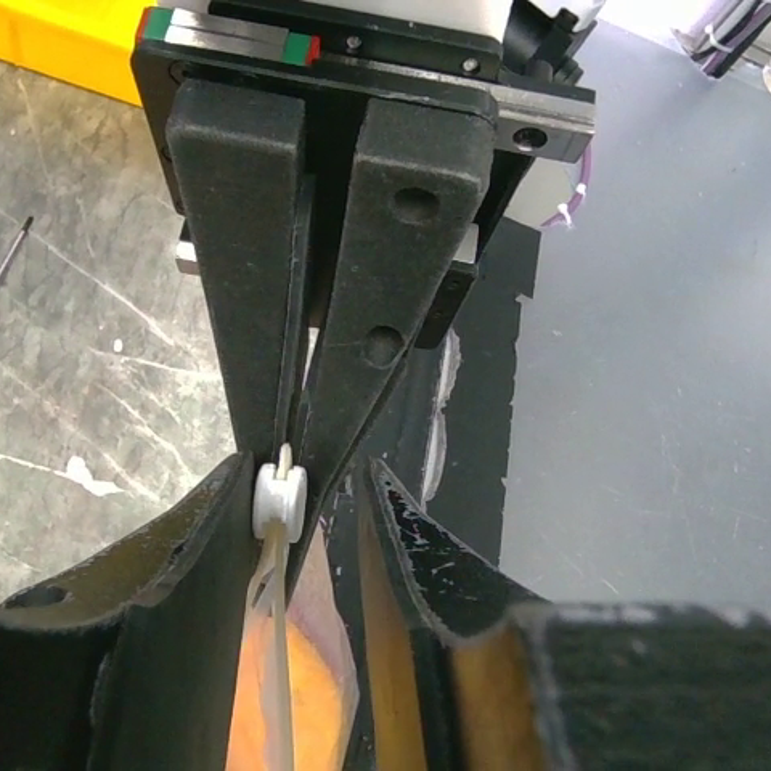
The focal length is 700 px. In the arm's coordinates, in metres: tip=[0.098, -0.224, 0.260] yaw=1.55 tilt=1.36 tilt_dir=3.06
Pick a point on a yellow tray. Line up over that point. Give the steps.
Yellow tray: pixel (65, 39)
Spot straight below the gripper: (305, 473)
Gap right in the picture ≈ -0.125 m
Gap up in the picture ≈ 0.346 m
Picture right, in the arm's axes = (cos(yaw), sin(yaw)) = (cos(1.55), sin(1.55)) = (0.021, 1.000)
Picture up, in the arm's axes = (-sin(yaw), cos(yaw)) = (-1.000, 0.021)
Move = gap right × picture right + gap up × picture up = -0.125 × (0.021, 1.000) + 0.346 × (-1.000, 0.021) = (-0.349, -0.118) m
New position = tip + move = (0.098, -0.224) + (-0.349, -0.118) = (-0.251, -0.342) m
Distance to move = √((-0.349)² + (-0.118)²) = 0.368 m
Already lined up (within 0.02 m)? 0.368 ≥ 0.02, so no
